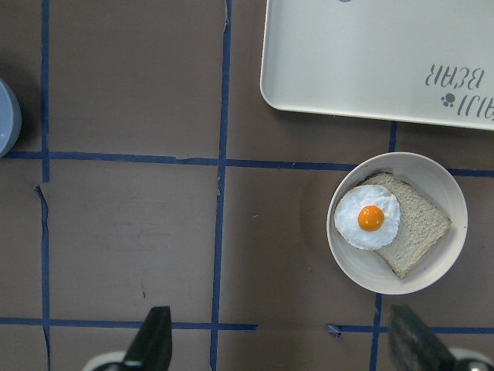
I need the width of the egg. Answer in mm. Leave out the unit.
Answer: 91
